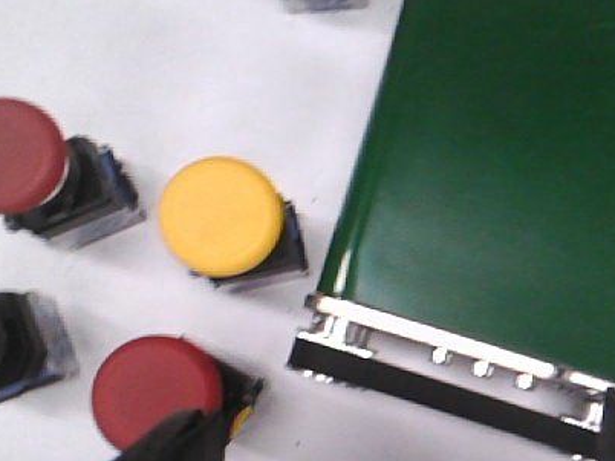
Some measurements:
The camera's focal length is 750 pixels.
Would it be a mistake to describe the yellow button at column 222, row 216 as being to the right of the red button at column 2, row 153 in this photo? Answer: no
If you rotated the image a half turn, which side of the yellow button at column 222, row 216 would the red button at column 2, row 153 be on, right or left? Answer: right
